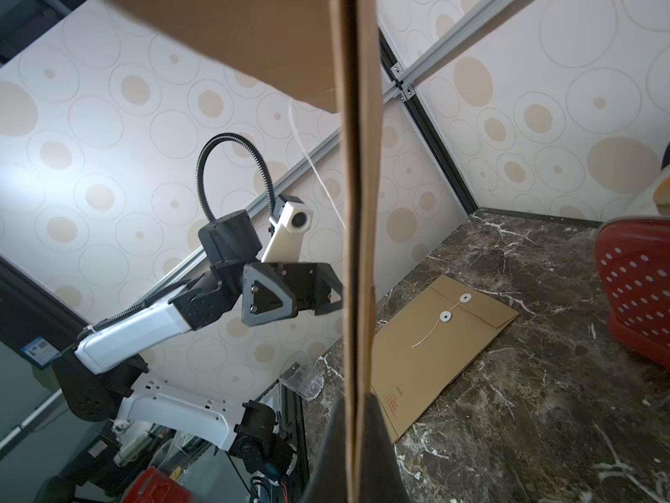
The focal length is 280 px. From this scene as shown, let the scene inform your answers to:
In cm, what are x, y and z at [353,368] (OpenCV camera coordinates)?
(0.5, 2.6, 6.6)

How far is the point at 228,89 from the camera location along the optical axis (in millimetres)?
719

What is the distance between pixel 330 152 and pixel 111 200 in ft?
1.805

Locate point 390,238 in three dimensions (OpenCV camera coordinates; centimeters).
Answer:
(18.0, -3.8, 88.0)

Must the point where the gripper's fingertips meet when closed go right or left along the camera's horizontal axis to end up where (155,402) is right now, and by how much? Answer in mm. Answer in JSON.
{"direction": "left", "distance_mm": 307}

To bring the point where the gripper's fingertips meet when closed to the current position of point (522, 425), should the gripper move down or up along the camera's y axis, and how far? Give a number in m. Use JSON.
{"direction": "down", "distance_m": 0.168}

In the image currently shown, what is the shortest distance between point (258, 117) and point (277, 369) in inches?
26.72

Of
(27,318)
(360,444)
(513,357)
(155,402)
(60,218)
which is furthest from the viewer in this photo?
(27,318)

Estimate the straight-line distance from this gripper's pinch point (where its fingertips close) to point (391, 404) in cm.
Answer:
50.0

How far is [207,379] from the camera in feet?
2.810

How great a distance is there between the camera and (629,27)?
327mm

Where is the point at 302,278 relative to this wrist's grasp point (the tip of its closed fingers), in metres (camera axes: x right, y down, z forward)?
(-0.050, -0.017, 0.282)

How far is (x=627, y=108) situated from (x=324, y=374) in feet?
2.534

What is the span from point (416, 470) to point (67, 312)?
858 millimetres

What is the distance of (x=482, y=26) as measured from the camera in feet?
1.480

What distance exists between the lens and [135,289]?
2.540 feet

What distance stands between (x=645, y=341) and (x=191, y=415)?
2.201 feet

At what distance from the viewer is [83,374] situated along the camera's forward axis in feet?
1.485

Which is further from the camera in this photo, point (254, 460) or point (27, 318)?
point (27, 318)

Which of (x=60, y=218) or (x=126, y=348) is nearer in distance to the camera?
(x=126, y=348)

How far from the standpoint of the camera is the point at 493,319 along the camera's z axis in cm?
50.5

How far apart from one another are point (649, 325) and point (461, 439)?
0.887 ft

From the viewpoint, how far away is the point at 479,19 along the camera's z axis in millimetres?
450

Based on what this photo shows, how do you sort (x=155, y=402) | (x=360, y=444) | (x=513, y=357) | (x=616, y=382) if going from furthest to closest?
(x=155, y=402)
(x=513, y=357)
(x=616, y=382)
(x=360, y=444)

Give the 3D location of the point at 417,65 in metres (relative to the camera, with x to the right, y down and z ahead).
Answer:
(0.199, -0.414, 0.654)

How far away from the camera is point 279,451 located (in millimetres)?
570

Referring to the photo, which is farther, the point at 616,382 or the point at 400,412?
the point at 400,412
